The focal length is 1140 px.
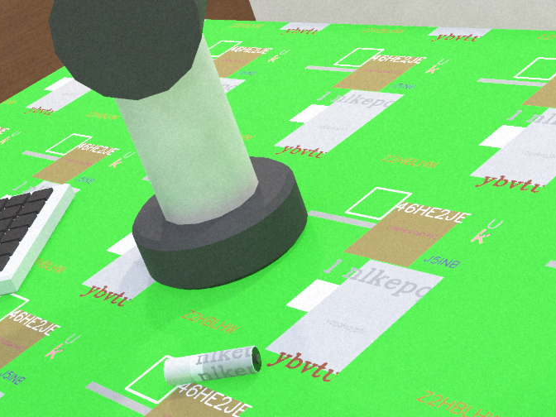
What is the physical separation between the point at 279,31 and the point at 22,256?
385mm

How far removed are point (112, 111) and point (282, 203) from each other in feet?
1.233

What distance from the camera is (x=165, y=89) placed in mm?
628

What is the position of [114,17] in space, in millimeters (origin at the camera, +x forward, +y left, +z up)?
(608, 87, 102)

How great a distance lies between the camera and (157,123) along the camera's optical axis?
0.651 metres

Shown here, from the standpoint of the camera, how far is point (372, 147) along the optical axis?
2.552ft

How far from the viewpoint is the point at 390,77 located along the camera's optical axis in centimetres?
87.5

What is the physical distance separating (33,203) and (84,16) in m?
0.263

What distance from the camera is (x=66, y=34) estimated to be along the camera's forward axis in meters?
0.612

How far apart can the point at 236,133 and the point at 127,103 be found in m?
0.069

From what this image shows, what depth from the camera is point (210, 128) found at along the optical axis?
2.166 ft

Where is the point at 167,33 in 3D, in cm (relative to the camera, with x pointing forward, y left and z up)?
(61.3, 5.9, 9.4)

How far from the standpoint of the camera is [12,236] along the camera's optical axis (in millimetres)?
800

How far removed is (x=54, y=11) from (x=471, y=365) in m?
0.284

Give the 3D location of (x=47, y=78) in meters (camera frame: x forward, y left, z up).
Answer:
(1.164, 0.235, 0.133)

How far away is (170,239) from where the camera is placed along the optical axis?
0.675m

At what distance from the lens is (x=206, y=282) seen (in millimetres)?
675

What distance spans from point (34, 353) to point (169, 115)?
0.166m
